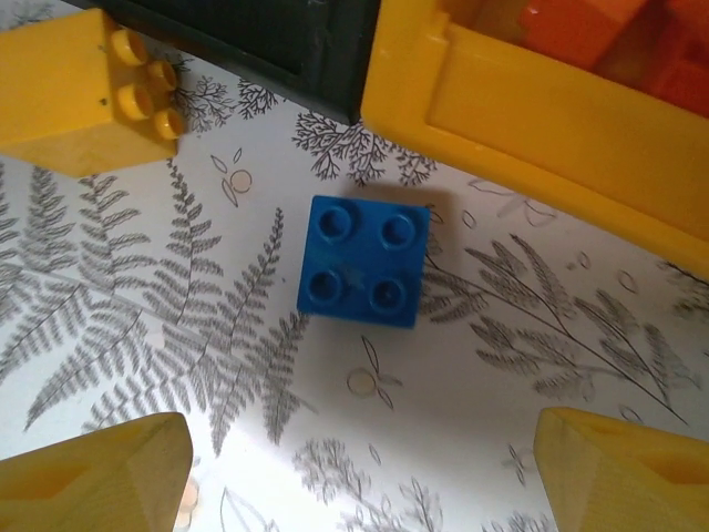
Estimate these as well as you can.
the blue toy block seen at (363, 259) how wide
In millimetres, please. That'd be about 31 mm.
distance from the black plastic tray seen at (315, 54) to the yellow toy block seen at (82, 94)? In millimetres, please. Around 65 mm, point to point.
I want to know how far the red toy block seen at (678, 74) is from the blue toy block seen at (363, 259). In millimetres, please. About 85 mm.
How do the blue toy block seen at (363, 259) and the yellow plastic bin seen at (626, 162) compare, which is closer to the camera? It's the yellow plastic bin.
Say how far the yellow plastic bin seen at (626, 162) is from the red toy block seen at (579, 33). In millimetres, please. About 37 mm apart.
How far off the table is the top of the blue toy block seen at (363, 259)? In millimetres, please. Its top is 23 mm up.
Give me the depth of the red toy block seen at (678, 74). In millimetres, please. Depth: 99 mm.
